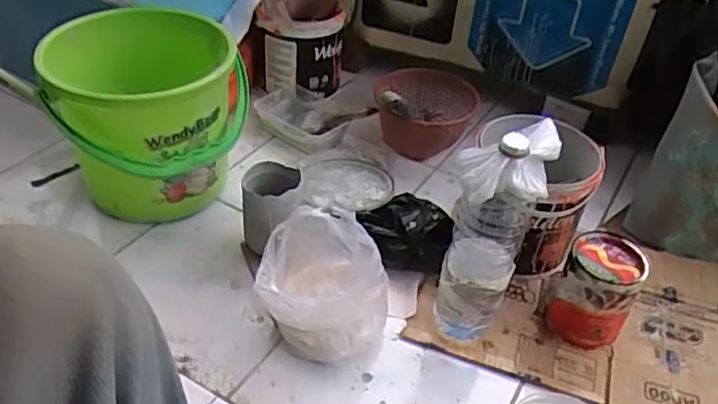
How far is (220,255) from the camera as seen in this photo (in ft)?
3.27

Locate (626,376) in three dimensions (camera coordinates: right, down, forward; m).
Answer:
(0.358, 0.232, 0.846)

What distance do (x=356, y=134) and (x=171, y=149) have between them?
0.42 metres

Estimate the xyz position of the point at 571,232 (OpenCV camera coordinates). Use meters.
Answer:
(0.318, 0.045, 0.948)

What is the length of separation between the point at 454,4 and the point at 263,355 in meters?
0.95

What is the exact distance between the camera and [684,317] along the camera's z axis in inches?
37.17

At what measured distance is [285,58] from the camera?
53.05 inches

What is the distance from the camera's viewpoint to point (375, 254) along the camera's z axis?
0.79 meters

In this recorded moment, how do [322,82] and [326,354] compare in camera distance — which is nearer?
[326,354]

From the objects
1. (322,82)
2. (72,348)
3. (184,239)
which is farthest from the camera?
(322,82)

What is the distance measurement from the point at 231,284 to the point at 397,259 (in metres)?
0.25

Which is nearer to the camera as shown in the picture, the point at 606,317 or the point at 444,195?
the point at 606,317

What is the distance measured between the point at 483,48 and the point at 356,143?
1.234 feet

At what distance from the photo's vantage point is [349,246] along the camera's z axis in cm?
85.7

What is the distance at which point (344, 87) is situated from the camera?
62.47 inches

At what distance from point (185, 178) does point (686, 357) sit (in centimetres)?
77.6

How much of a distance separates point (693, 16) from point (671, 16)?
38 millimetres

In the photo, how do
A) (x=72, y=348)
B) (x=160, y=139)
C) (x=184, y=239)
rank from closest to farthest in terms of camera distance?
1. (x=72, y=348)
2. (x=160, y=139)
3. (x=184, y=239)

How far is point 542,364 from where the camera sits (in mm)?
863

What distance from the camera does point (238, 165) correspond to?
1193mm

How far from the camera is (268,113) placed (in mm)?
1314

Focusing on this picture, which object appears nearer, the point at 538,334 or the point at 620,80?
the point at 538,334

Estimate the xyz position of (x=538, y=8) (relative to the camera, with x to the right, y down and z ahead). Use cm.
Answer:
(36.9, -39.9, 130.6)
